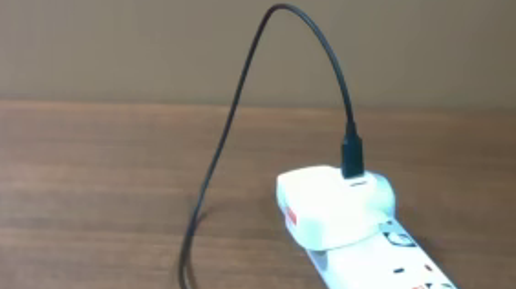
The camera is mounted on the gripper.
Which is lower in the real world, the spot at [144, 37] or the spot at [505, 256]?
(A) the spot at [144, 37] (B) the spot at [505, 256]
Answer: B
